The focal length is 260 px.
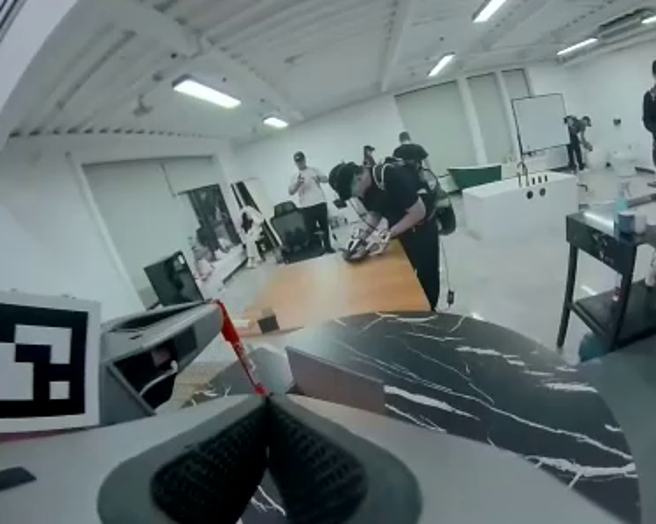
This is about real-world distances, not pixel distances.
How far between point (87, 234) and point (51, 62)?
77.62 inches

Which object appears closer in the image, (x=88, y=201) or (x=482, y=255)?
(x=88, y=201)

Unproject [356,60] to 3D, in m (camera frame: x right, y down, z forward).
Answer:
(0.573, -3.186, 3.740)

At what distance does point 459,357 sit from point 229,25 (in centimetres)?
289.8

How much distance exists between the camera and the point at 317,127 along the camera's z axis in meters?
5.648

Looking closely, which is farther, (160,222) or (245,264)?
(245,264)

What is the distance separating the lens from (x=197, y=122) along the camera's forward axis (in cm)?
395.1

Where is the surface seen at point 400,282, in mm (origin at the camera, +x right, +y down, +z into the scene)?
(397, 110, 1481)

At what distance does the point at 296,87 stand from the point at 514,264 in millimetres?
4202

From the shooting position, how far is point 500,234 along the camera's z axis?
3569mm

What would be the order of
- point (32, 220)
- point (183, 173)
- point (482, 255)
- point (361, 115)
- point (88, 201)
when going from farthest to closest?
point (361, 115), point (183, 173), point (482, 255), point (88, 201), point (32, 220)

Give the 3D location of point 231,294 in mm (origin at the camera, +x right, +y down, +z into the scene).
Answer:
(-1613, 557, 4256)

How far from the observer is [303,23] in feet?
7.476

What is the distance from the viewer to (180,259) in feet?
10.473

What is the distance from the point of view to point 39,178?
1.756 m

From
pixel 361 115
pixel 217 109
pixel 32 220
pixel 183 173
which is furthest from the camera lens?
pixel 361 115

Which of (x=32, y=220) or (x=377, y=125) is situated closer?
(x=32, y=220)

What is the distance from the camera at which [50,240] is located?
6.063 feet

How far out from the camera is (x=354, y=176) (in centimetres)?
166.0

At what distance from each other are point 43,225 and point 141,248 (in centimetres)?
152.2

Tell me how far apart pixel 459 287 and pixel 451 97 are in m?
5.097

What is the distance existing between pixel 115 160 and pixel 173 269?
1.847 m

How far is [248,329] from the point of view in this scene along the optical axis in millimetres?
1377
